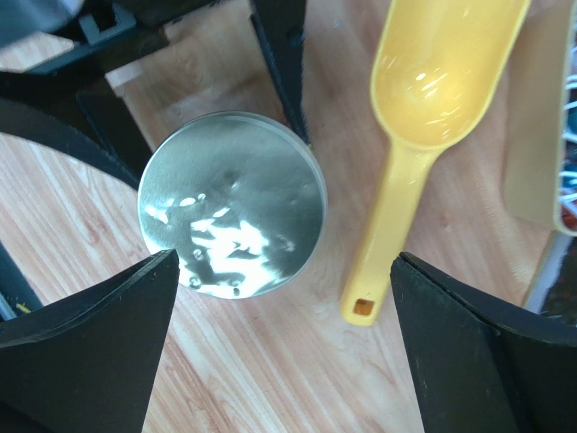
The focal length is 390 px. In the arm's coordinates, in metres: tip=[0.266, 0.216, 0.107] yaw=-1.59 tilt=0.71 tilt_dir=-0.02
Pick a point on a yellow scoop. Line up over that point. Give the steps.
Yellow scoop: at (447, 36)
Where the gripper would land: (282, 245)
Offset right in the picture ≈ 0.084 m
Offset up in the picture ≈ 0.097 m
Picture right, in the arm's axes = (cos(yaw), sin(yaw)) = (cos(-1.59), sin(-1.59)) = (-0.019, -1.000)
Picture up, in the arm's axes = (-sin(yaw), cos(yaw)) = (1.000, -0.019)
Move = offset right * picture right + offset up * picture up = 0.084 * (-0.019, -1.000) + 0.097 * (1.000, -0.019) = (0.095, -0.086) m
Goal = tip + move = (0.266, 0.216) + (0.095, -0.086) = (0.361, 0.130) m
Length of the move = sqrt(0.095^2 + (-0.086)^2) = 0.128 m
Lined up before moving (within 0.02 m)? 0.128 >= 0.02, so no
